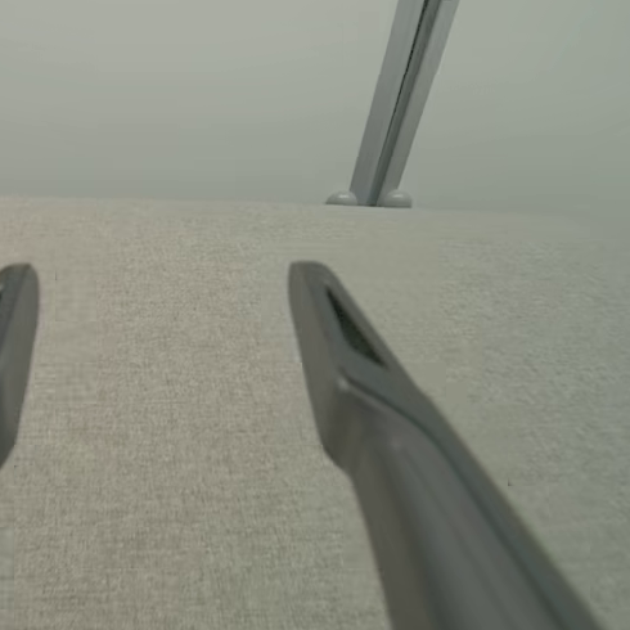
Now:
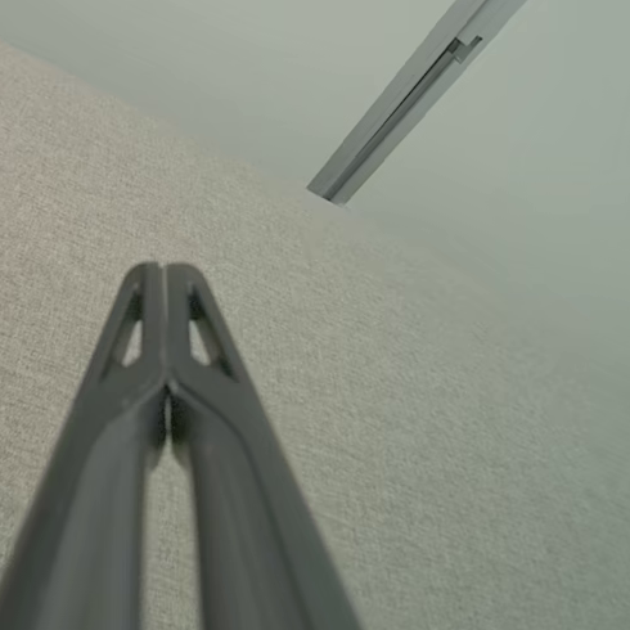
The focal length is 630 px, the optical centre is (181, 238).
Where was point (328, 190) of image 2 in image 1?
[371, 188]
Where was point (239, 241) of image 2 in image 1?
[270, 312]
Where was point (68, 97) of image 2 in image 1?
[39, 228]
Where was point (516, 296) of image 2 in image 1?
[625, 205]
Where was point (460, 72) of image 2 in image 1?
[454, 10]
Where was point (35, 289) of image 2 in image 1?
[33, 496]
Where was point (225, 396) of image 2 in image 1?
on the gripper
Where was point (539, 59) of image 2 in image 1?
out of view
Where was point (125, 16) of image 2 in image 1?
[93, 107]
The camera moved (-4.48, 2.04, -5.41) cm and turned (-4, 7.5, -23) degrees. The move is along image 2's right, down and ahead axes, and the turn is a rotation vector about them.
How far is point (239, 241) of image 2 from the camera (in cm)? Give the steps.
Same point in image 1: (270, 312)
Lens distortion: small
Without the rotation = (270, 312) rotated by (4, -7.5, 23) degrees = (162, 281)
Shift in x = 162 - 239 = -77 px
Pixels from centre = 162 - 181 = -19 px
Depth = (focal length · move right - pixels from centre · move ahead) / shift = (630 · (-4.48) - (-19) · (-5.41)) / (-77) = (-2822.4 - 102.79) / (-77) = -2925.19 / (-77) = 38.0 cm
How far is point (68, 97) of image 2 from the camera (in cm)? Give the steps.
Same point in image 1: (39, 228)
Lens distortion: small
Without the rotation = (39, 228) rotated by (4, -7.5, 23) degrees = (-25, 110)
Shift in x = -25 - 68 = -93 px
Pixels from centre = -25 - 181 = -206 px
Depth = (focal length · move right - pixels from centre · move ahead) / shift = (630 · (-4.48) - (-206) · (-5.41)) / (-93) = (-2822.4 - 1114.46) / (-93) = -3936.86 / (-93) = 42.3 cm
